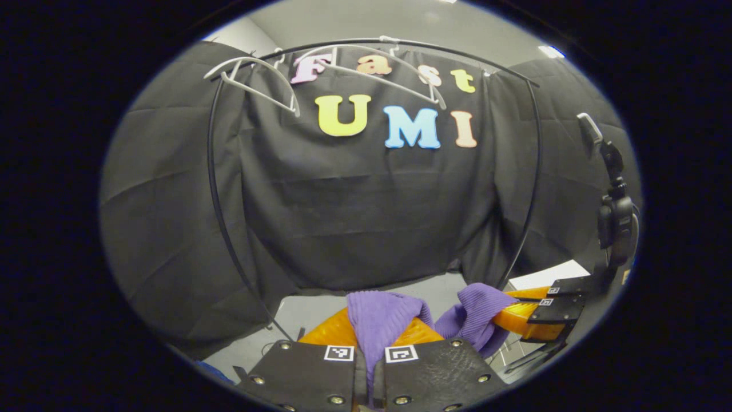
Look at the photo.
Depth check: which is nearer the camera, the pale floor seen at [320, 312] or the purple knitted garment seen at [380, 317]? purple knitted garment
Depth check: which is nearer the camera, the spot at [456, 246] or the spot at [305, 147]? spot at [305, 147]
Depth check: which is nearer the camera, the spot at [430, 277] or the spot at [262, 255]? spot at [262, 255]
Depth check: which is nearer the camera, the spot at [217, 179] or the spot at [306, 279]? spot at [217, 179]
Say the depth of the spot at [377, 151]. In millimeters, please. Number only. 913
